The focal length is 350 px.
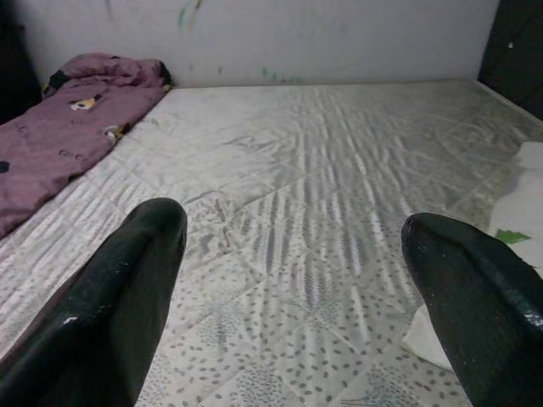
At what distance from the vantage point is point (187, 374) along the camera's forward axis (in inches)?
17.30

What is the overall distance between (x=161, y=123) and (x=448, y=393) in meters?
1.051

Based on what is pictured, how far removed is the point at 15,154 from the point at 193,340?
0.824 metres

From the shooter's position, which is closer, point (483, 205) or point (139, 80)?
point (483, 205)

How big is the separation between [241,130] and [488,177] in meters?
0.671

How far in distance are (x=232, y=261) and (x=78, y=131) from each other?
75.0 centimetres

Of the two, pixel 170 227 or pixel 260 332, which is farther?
pixel 260 332

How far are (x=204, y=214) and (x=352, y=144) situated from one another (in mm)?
467

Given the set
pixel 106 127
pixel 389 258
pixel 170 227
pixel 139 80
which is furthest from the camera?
pixel 139 80

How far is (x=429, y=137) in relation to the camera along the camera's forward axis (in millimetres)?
966

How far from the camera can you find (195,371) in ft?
1.450

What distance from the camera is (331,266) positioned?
57.9 cm

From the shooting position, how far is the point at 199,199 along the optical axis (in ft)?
2.496

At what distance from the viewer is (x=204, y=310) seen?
51.8cm

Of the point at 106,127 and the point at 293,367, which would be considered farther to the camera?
the point at 106,127

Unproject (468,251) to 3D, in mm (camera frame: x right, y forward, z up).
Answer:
(42, 73, -10)

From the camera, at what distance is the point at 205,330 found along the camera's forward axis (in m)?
0.490

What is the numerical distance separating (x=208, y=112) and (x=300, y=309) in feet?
2.876

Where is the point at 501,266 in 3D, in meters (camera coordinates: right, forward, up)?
(0.045, 0.067, -0.012)

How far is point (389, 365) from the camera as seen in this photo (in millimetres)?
436

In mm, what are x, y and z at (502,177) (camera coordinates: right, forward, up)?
(528, 790, 60)

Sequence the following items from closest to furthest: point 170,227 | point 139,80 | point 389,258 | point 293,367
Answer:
point 170,227
point 293,367
point 389,258
point 139,80

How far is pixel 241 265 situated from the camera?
59.0 centimetres
